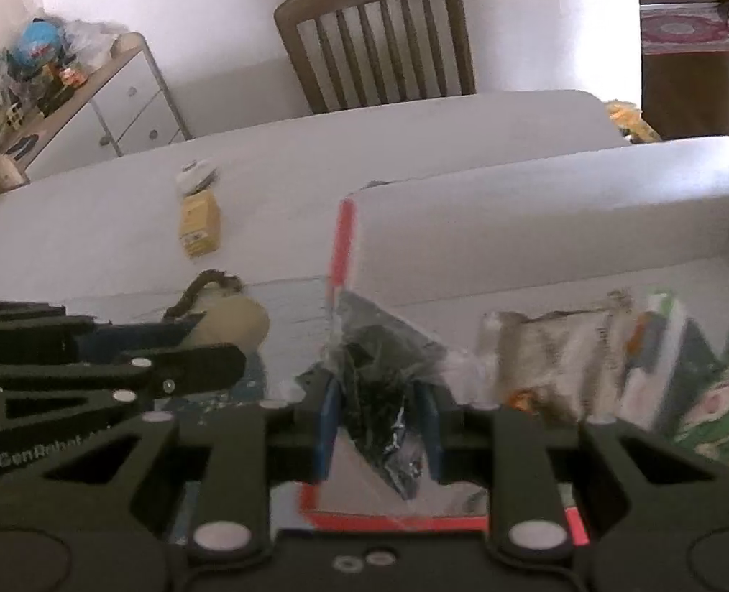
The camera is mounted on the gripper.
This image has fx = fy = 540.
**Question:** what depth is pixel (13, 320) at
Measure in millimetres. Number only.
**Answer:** 182

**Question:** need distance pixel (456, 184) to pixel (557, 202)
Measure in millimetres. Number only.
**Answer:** 69

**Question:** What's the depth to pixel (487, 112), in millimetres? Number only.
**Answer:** 571

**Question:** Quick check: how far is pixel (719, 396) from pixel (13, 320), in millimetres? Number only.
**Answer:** 320

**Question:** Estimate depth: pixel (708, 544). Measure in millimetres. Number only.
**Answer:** 49

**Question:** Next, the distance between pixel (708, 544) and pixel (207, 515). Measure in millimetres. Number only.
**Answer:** 63

